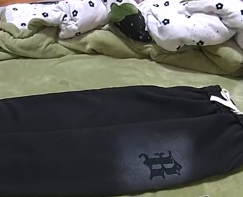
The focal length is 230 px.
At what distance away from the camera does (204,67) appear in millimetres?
812

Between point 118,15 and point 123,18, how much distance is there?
24 mm

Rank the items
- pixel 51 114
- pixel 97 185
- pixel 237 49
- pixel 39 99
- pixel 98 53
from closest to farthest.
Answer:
pixel 97 185 → pixel 51 114 → pixel 39 99 → pixel 237 49 → pixel 98 53

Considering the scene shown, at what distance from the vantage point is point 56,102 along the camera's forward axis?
0.563 metres

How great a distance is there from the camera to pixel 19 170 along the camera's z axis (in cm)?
35.3

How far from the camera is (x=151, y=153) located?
15.58 inches

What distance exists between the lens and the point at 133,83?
68.9cm

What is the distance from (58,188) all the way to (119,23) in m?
0.664

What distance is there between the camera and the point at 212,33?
0.724 m

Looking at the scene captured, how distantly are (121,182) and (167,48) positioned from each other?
569 millimetres

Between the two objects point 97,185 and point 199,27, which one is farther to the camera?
point 199,27

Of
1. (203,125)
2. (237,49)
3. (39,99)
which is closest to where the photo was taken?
(203,125)

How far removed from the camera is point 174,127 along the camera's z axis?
44.8 centimetres

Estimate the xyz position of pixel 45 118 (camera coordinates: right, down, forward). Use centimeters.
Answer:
(-17.5, 4.5, 51.0)

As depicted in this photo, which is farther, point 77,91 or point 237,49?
point 237,49

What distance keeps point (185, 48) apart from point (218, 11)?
0.192m

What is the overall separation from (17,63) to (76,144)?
586 millimetres

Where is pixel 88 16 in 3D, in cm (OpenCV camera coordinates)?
(-11.6, -31.4, 82.7)

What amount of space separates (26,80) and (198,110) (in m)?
0.527

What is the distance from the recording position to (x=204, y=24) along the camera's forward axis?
0.723 m

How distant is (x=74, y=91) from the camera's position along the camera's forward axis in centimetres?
61.1

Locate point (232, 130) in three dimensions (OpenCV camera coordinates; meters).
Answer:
(0.242, 0.061, 0.452)

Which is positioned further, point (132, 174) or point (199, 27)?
point (199, 27)
